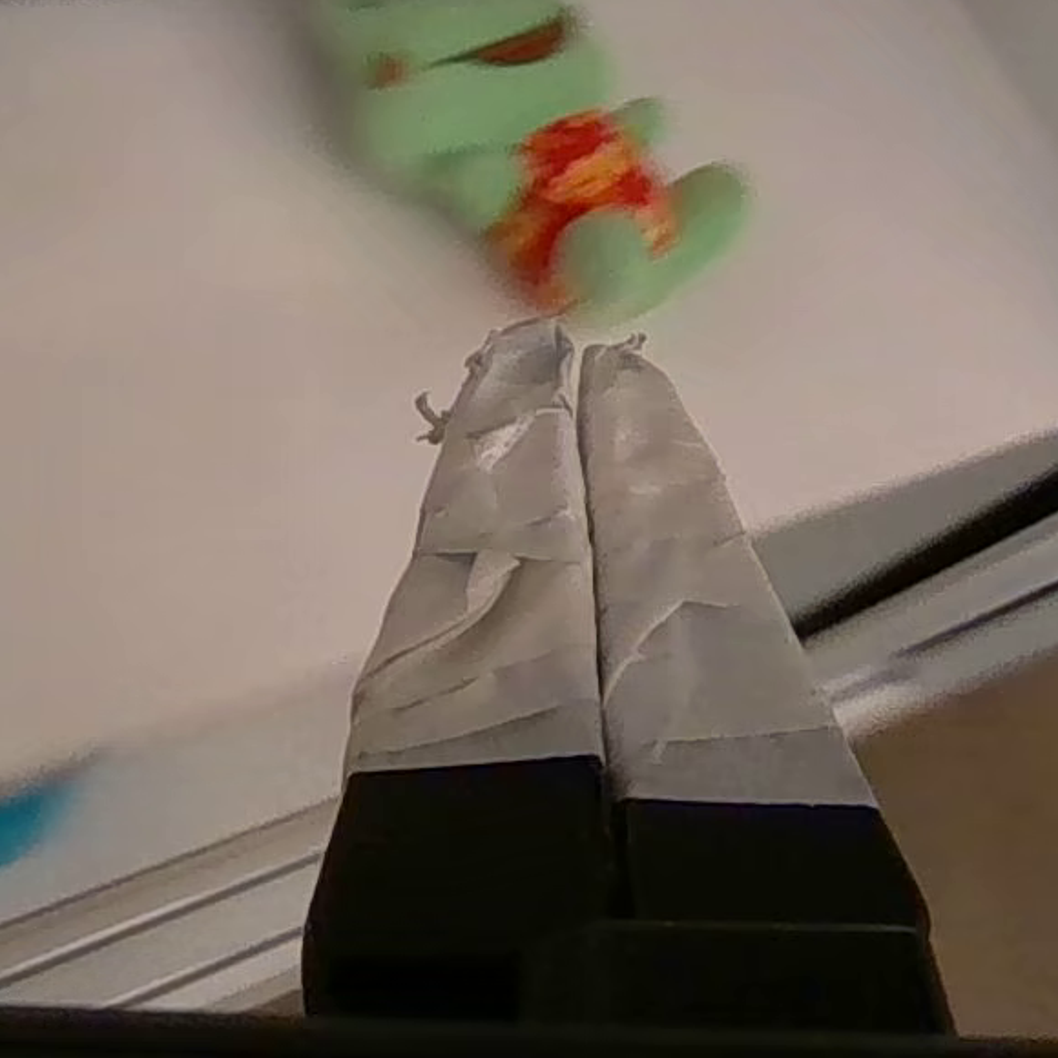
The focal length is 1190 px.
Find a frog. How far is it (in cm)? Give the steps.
Pixel: (493, 130)
Opposite edges: (432, 207), (600, 42)
Span in pixels = √((600 − 432)² + (207 − 42)²) = 235 px
Physical span ≈ 9.8 cm
Depth = focal length × physical span / span in pixels = 1190 × 9.8 / 235 = 49.6 cm
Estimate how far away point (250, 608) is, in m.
0.411
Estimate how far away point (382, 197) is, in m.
0.518
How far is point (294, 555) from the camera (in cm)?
42.5
